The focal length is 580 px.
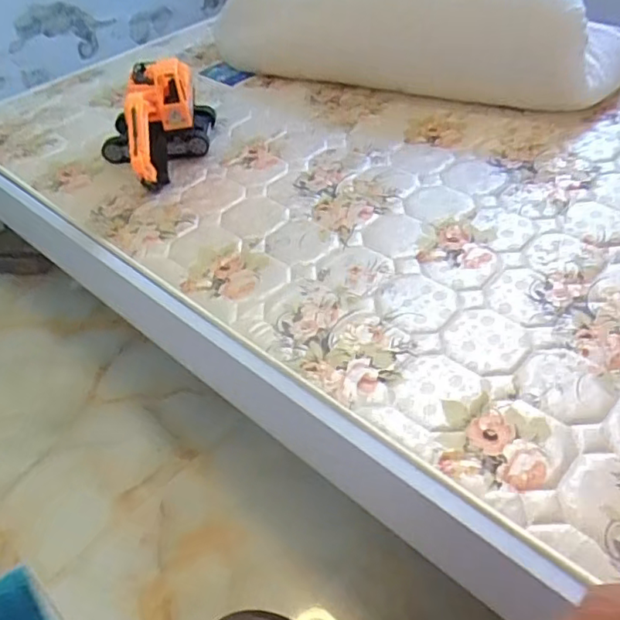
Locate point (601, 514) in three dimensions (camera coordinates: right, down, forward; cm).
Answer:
(33.4, 23.4, 66.8)

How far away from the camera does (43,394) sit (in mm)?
1485

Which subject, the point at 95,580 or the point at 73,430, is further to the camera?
the point at 73,430

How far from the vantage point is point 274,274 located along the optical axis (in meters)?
1.021

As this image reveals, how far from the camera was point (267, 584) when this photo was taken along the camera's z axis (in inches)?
41.76

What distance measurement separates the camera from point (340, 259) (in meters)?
1.042

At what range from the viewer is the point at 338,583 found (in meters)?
1.060

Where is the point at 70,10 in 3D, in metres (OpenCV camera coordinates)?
(-0.865, -1.083, 2.109)

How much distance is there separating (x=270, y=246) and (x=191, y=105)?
39.5 centimetres

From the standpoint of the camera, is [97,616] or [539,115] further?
[539,115]

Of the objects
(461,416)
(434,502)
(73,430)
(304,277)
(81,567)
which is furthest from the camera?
(73,430)

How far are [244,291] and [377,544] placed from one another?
520 millimetres

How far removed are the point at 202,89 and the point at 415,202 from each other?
0.667 metres

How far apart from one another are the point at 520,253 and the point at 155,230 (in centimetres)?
67.7

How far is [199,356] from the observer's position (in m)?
0.975

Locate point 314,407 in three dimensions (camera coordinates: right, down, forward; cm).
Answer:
(0.6, 13.5, 80.7)

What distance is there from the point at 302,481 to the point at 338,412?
334mm

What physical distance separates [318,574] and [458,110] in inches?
43.53

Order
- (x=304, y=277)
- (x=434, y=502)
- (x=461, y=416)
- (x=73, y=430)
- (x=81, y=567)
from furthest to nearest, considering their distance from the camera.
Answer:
(x=73, y=430) > (x=81, y=567) > (x=304, y=277) > (x=461, y=416) > (x=434, y=502)

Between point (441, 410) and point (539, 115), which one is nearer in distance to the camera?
point (441, 410)

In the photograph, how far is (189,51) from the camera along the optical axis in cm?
174.4

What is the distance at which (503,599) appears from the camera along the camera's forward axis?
687mm

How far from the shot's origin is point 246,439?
3.736 ft
